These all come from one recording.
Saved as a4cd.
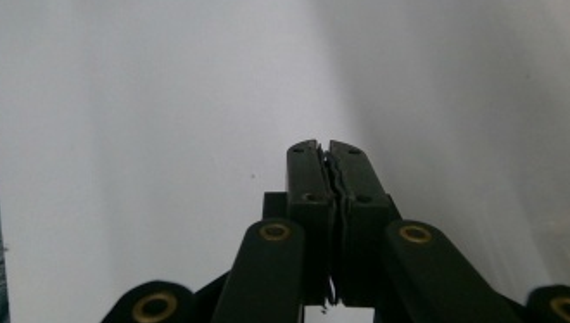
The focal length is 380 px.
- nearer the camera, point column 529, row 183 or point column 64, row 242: point column 529, row 183
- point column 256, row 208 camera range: 6.7in
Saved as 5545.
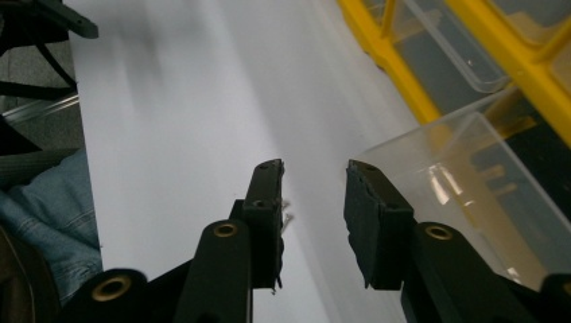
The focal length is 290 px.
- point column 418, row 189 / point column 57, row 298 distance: 15.5in
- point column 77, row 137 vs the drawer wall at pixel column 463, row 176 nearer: the drawer wall at pixel column 463, row 176
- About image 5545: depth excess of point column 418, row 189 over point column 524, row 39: 3.9in
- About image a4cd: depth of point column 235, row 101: 7.1in
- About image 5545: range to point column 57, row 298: 12.7in
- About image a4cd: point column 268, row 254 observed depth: 2.6in
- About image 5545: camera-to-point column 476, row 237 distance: 8.6in
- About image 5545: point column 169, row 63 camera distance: 13.2in
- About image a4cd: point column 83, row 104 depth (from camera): 7.7in
